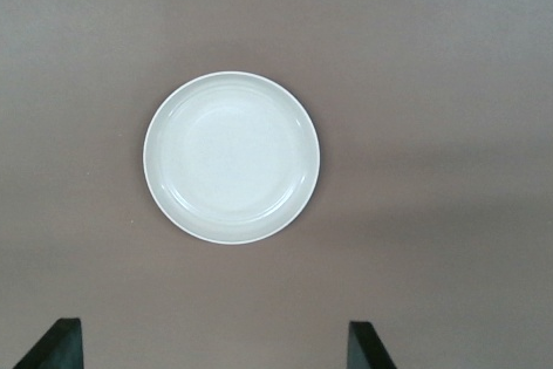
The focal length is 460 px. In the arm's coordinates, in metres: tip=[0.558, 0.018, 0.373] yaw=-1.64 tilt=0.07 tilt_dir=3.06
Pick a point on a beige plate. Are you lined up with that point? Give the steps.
Beige plate: pixel (231, 156)
Going straight down, the gripper lands at: (236, 159)
Error right in the image ≈ -0.005 m
Error up in the image ≈ 0.004 m
Image right, in the arm's axes = (cos(yaw), sin(yaw)) = (cos(-1.64), sin(-1.64)) = (-0.069, -0.998)
Image up, in the arm's axes = (-sin(yaw), cos(yaw)) = (0.998, -0.069)
Move = error right · image right + error up · image up = -0.005 · (-0.069, -0.998) + 0.004 · (0.998, -0.069) = (0.004, 0.005) m
New position = tip + move = (0.558, 0.018) + (0.004, 0.005) = (0.562, 0.023) m
Distance to move = √(0.004² + 0.005²) = 0.006 m
Lined up (within 0.02 m)? 0.006 < 0.02, so yes
